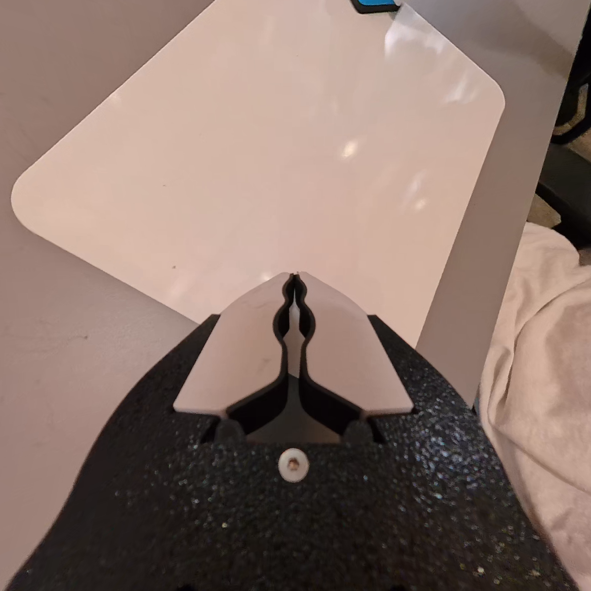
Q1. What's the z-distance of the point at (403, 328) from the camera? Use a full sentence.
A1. Relative to the camera, the point at (403, 328) sits at a depth of 16.4 centimetres.

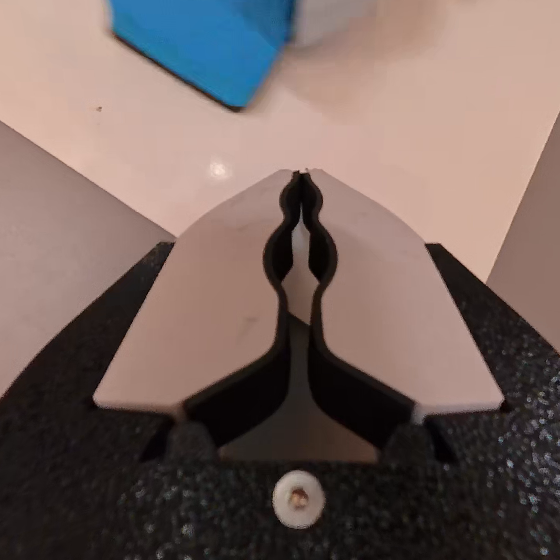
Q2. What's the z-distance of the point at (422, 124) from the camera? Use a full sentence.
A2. Relative to the camera, the point at (422, 124) sits at a depth of 15.9 centimetres.

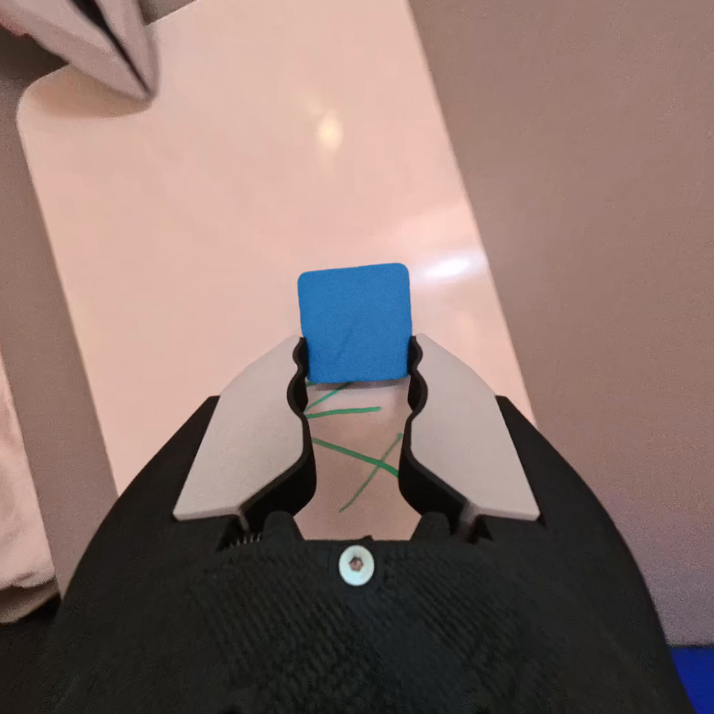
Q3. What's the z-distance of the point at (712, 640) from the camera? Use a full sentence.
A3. Relative to the camera, the point at (712, 640) sits at a depth of 13.3 centimetres.

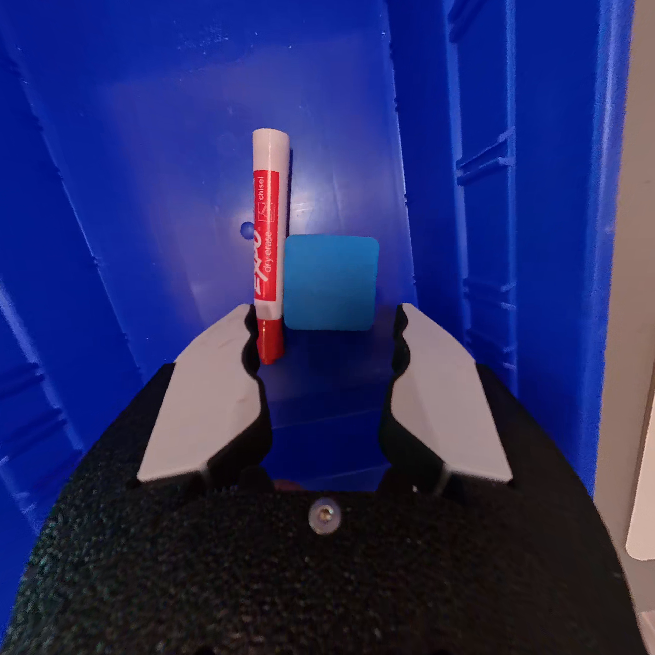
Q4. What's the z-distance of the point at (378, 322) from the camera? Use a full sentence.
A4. Relative to the camera, the point at (378, 322) sits at a depth of 17.5 centimetres.

